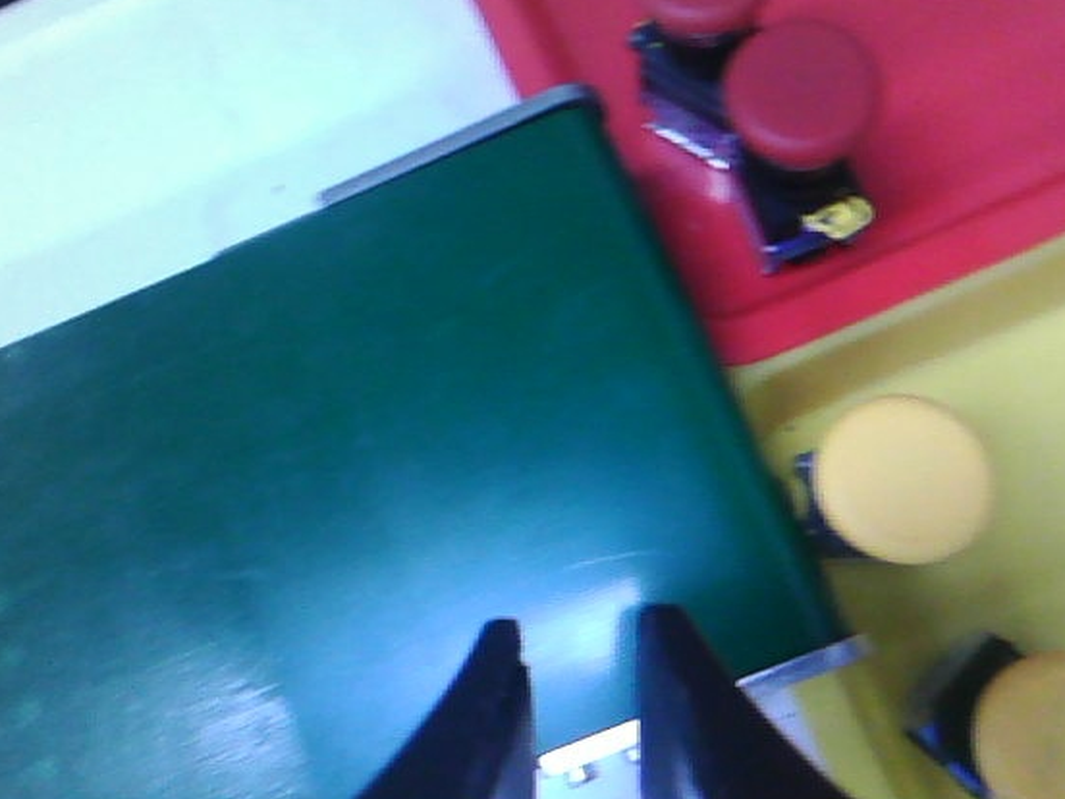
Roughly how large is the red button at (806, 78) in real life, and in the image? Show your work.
Real size ≈ 3.6 cm
Opposite edges: (766, 159), (833, 26)
Size in the image = √((833 − 766)² + (159 − 26)²) = 149 px
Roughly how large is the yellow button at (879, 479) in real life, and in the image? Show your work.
Real size ≈ 3.7 cm
Opposite edges: (815, 479), (990, 479)
Size in the image = 990 − 815 = 175 px
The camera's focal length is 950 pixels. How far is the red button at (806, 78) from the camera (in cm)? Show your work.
Distance from the camera = focal length × real size ÷ size in the image = 950 × 3.6 ÷ 149 = 23.0 cm
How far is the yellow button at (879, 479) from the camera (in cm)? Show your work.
Distance from the camera = focal length × real size ÷ size in the image = 950 × 3.7 ÷ 175 = 20.1 cm
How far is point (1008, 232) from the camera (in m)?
0.27
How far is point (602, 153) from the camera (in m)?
0.25
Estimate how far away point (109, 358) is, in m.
0.25
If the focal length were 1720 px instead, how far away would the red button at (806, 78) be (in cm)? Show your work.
Distance from the camera = focal length × real size ÷ size in the image = 1720 × 3.6 ÷ 149 = 41.6 cm
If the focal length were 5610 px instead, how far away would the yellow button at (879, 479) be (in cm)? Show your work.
Distance from the camera = focal length × real size ÷ size in the image = 5610 × 3.7 ÷ 175 = 118.6 cm
